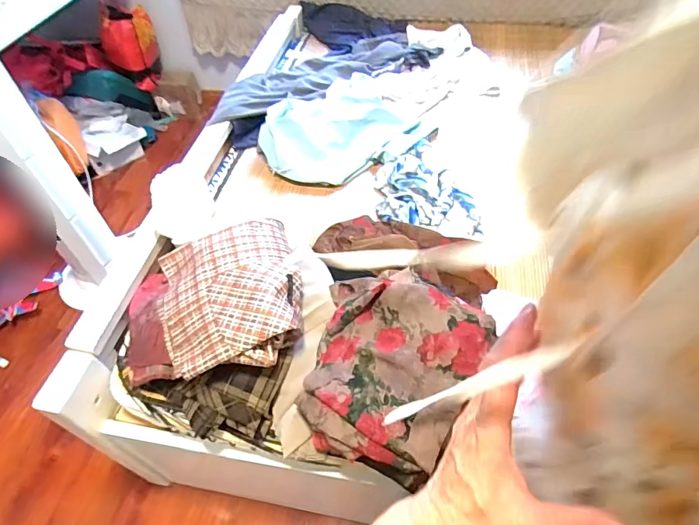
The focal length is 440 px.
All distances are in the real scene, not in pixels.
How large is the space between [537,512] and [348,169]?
90.5 cm

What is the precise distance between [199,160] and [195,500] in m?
0.785

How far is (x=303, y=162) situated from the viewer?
1.073 m

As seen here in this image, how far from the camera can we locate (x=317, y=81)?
1.295 metres

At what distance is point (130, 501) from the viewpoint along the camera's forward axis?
3.477 feet

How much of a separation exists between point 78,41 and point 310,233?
131.3 cm

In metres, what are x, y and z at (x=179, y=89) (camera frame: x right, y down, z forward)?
(-0.727, -0.741, 1.886)

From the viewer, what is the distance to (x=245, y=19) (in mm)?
1706

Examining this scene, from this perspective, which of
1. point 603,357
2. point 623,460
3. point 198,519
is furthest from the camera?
point 198,519

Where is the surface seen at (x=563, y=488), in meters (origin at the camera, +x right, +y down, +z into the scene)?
(0.176, 0.185, 0.361)

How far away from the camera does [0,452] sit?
1.109 m

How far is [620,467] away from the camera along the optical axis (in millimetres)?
322

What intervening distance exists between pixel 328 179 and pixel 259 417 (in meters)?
0.587

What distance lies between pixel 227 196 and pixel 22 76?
1050 millimetres

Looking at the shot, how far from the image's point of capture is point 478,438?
267 millimetres

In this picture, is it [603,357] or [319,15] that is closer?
[603,357]

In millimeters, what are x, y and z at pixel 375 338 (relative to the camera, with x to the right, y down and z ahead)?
(39, 115, 662)

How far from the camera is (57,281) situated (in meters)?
1.369

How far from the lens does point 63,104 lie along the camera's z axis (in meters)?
1.587

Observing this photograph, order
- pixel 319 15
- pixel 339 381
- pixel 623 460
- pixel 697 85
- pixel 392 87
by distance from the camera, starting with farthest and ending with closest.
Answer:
pixel 319 15 > pixel 392 87 > pixel 339 381 > pixel 623 460 > pixel 697 85

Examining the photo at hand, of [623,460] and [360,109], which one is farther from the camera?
[360,109]

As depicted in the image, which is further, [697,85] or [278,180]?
[278,180]

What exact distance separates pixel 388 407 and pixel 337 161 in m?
0.657
